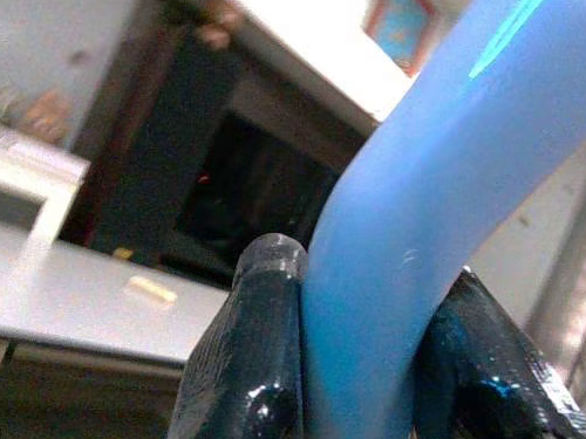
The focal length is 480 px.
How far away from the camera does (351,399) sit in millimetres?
69

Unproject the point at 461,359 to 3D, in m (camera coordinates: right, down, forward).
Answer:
(0.021, 0.018, 0.059)

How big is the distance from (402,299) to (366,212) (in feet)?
0.042

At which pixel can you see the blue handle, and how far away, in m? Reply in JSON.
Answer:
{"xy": [426, 219], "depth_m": 0.061}

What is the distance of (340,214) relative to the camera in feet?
0.219

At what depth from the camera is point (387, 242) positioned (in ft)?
0.206

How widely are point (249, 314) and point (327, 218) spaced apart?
0.059 feet

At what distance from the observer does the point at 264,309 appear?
2.59 inches

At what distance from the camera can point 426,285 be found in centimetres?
6.4

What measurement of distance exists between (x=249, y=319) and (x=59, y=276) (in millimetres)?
930

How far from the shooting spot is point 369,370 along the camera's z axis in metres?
0.068

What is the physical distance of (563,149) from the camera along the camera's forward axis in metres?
0.062

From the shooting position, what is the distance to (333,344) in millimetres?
68

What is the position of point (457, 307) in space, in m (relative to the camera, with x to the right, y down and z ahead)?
(0.023, 0.012, 0.066)
